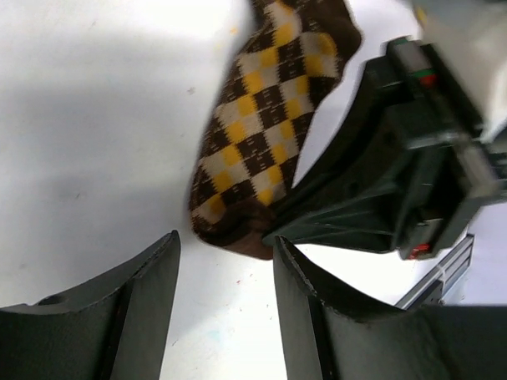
The forward distance from the fingertips along the gripper's axis to the brown-and-tan diamond-check sock at 291,64 is 4.2 in.
The lateral shift required before the jaws line up with the brown-and-tan diamond-check sock at 291,64 is 1.4 in to the right.
